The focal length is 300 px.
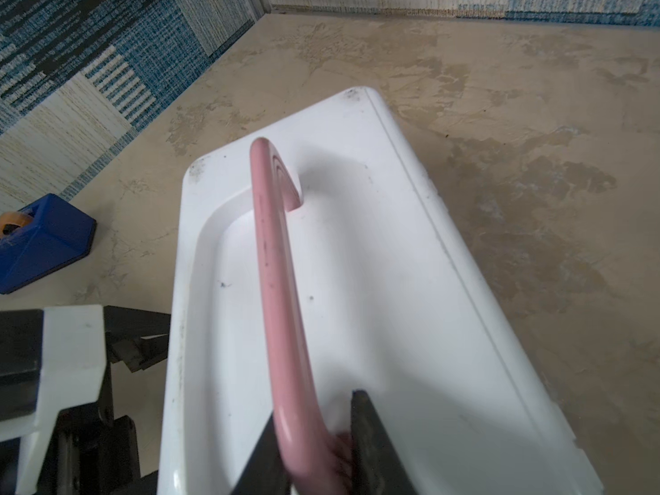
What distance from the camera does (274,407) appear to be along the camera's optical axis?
0.07 meters

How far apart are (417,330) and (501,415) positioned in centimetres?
3.2

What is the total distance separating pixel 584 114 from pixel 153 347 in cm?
41.6

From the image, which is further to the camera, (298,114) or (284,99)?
(284,99)

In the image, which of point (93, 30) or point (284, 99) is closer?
point (284, 99)

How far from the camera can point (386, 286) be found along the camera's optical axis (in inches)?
4.68

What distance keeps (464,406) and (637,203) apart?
24.3cm

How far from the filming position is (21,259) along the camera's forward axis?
37.9 cm

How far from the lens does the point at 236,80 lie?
51.5 cm

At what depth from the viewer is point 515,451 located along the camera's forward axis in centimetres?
8.3

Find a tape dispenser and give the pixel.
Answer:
(24, 245)

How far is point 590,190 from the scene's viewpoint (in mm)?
242

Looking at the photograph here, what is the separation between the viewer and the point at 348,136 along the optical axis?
0.542ft

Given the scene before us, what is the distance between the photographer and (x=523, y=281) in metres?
0.23

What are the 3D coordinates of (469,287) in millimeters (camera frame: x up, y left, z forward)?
(-13, -49, 108)

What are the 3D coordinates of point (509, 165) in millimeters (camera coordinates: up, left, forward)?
(69, -161, 274)

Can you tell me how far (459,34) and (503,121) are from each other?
16.2 centimetres

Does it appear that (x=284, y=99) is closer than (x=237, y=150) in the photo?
No
